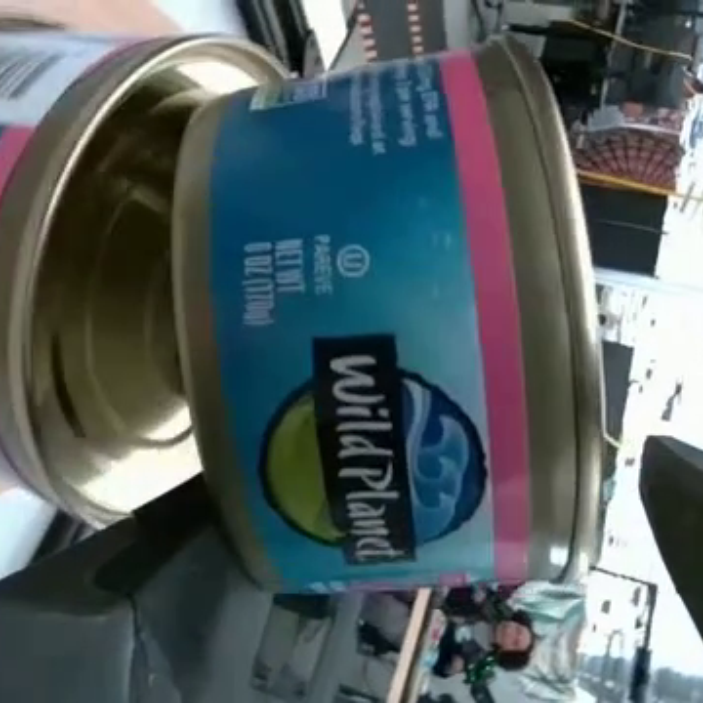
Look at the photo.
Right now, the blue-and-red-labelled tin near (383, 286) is 5.0 centimeters from the gripper tips.
